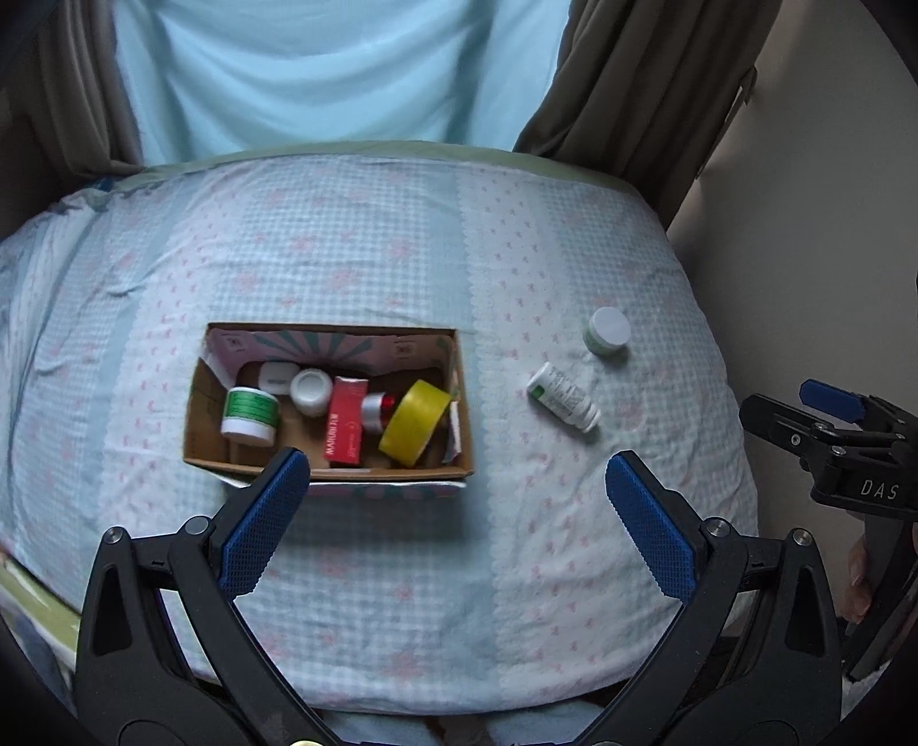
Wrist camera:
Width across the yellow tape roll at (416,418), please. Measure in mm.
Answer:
approx. 44 millimeters
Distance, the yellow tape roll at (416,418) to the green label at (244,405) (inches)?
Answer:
approx. 7.9 inches
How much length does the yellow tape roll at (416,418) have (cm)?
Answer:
approx. 8.9 centimeters
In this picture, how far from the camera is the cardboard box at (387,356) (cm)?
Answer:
approx. 42.7 centimeters
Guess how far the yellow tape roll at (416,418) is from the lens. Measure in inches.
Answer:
approx. 13.9 inches
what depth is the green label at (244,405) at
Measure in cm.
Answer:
approx. 34.3 centimeters
